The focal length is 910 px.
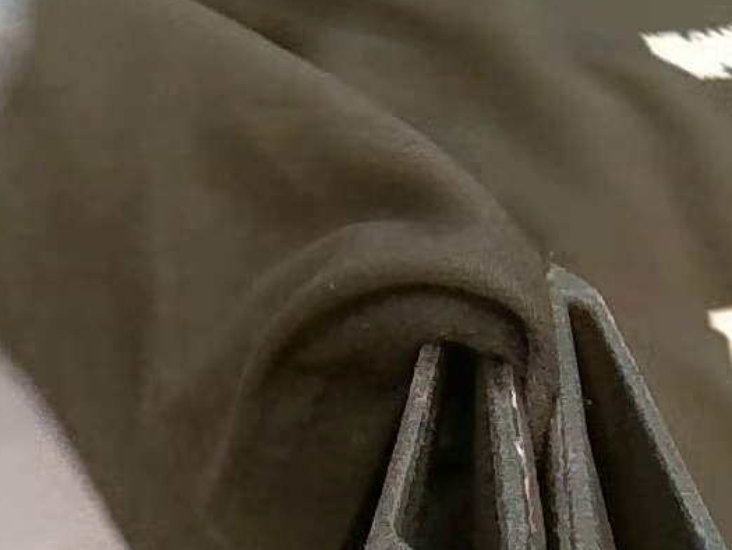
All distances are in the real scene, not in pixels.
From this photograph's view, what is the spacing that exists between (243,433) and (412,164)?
0.048m

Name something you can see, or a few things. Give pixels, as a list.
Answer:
- sleeve (212, 225)

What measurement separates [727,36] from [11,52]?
0.199 m

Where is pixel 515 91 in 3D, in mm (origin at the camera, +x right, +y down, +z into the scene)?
(41, -50, 248)

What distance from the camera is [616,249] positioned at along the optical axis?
23.9 centimetres

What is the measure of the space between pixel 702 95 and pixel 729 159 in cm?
2.0

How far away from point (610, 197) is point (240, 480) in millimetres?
141

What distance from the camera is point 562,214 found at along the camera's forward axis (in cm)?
23.9

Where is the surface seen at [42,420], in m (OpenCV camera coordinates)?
(-0.076, 0.035, 0.219)

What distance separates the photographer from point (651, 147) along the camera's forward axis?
0.248m

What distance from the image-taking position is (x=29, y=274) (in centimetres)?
20.7

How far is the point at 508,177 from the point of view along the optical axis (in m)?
0.241

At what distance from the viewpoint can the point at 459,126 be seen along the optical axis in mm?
245

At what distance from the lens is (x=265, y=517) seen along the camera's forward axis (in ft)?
0.486

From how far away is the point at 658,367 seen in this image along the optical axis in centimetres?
23.1
